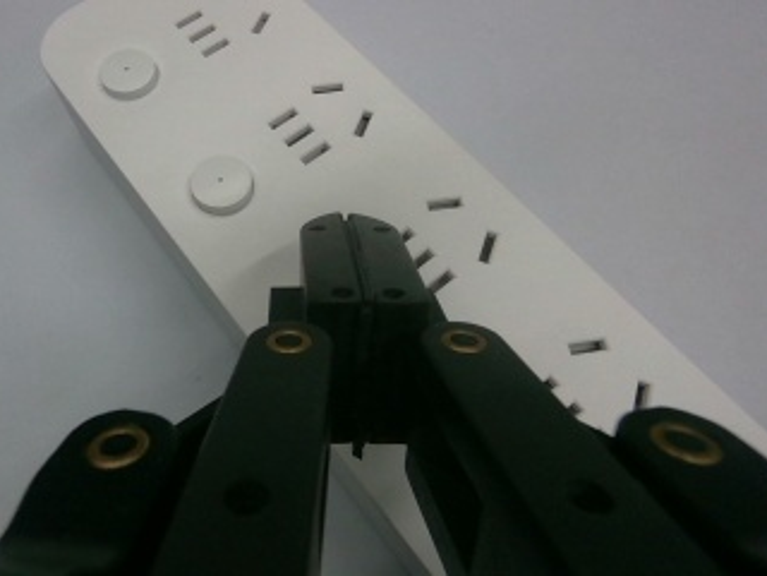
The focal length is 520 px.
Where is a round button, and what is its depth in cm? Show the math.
Pixel: (221, 176)
Edge pixels: (190, 186), (252, 186)
Size in pixels = 252 − 190 = 62 px
Real size ≈ 1.4 cm
Distance from the camera = focal length × real size / size in pixels = 520 × 1.4 / 62 = 11.7 cm
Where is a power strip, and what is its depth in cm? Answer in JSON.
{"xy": [257, 135], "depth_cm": 12.3}
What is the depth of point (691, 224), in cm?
15.0
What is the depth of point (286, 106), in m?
0.13
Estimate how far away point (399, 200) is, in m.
0.12
